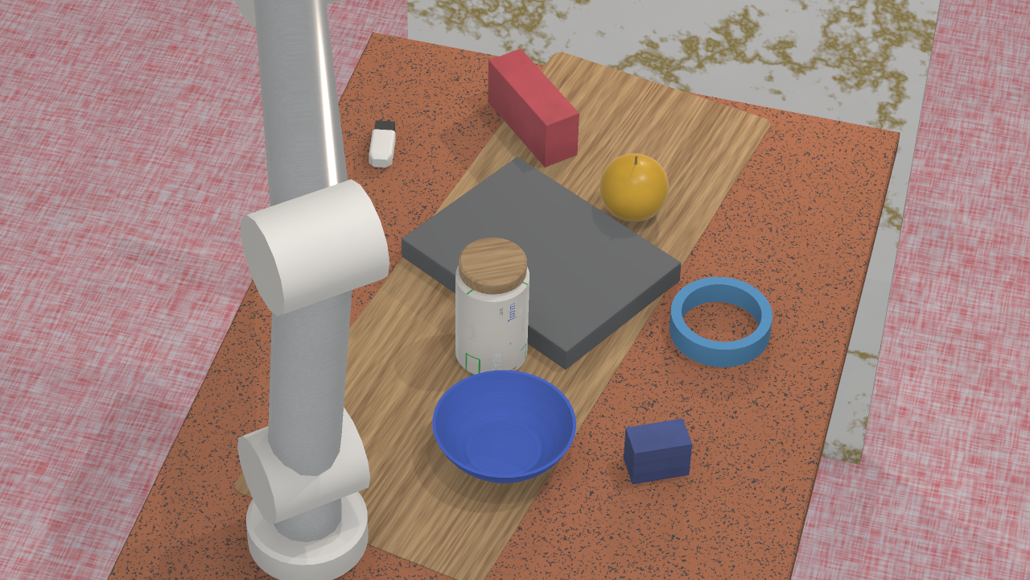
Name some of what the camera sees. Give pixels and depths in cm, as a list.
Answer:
- plug (382, 144): 261.9 cm
- jar (492, 306): 234.4 cm

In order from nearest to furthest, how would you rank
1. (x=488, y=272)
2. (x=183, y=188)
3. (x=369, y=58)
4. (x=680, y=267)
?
(x=488, y=272) → (x=680, y=267) → (x=369, y=58) → (x=183, y=188)

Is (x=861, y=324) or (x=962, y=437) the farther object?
(x=962, y=437)

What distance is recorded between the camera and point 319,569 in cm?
222.7

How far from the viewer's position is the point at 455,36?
2960 millimetres

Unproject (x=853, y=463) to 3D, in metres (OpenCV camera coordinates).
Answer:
(0.429, 0.220, 3.280)

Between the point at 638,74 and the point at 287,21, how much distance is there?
821 millimetres

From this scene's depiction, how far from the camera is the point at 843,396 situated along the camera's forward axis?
126.01 inches

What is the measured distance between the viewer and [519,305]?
2.358 meters

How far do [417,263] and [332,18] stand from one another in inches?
56.18

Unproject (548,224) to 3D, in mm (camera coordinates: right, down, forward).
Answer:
(33, -64, 2528)

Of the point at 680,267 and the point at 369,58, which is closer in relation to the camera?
the point at 680,267

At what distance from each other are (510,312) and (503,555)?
22.8 centimetres

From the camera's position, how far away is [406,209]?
2579mm

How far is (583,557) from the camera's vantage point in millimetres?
2272

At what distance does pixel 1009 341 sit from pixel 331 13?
114.3 cm

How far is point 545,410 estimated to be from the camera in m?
2.365

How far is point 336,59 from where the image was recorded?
3814 mm
